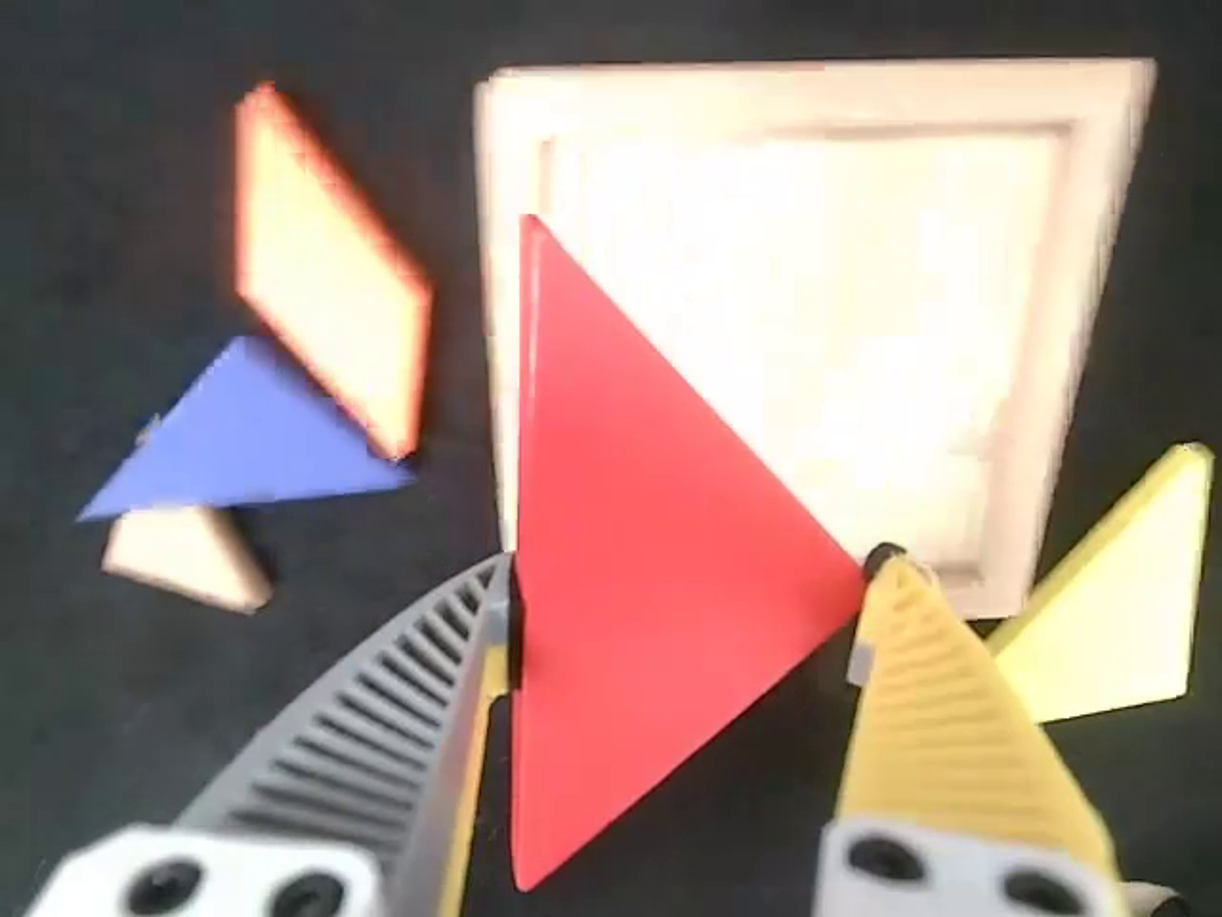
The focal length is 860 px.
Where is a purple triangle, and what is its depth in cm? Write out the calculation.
Position in the image: (237, 438)
Edge pixels: (230, 343), (247, 505)
Apparent size = sqrt((247 - 230)^2 + (505 - 343)^2) = 163 px
True size ≈ 3.5 cm
Distance from the camera = focal length * true size / apparent size = 860 * 3.5 / 163 = 18.5 cm
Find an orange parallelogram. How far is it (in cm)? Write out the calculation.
Position in the image: (323, 289)
Edge pixels: (265, 325), (386, 227)
Apparent size = sqrt((386 - 265)^2 + (325 - 227)^2) = 156 px
True size ≈ 3.3 cm
Distance from the camera = focal length * true size / apparent size = 860 * 3.3 / 156 = 18.2 cm
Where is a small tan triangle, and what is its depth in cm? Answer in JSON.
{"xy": [182, 556], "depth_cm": 19.8}
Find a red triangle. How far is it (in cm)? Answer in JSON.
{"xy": [650, 572], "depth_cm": 12.8}
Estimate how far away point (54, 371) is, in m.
0.189
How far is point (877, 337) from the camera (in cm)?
19.2
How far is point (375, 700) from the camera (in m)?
0.095
